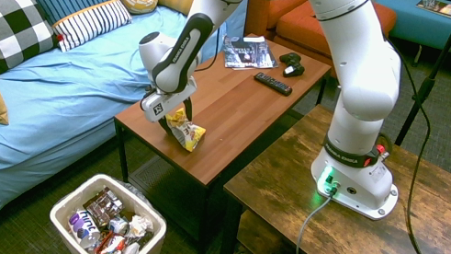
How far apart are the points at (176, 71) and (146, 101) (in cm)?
21.0
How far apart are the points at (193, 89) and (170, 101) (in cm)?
9.7
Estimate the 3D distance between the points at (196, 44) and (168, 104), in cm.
31.2
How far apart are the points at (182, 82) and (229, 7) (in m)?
0.229
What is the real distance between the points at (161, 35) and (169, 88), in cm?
17.1
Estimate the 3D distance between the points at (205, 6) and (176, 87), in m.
0.230
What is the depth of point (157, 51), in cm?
103.8
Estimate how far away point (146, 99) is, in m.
1.100
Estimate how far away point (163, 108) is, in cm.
113.2
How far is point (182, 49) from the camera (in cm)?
90.7
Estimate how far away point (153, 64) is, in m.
1.053
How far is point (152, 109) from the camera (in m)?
1.106
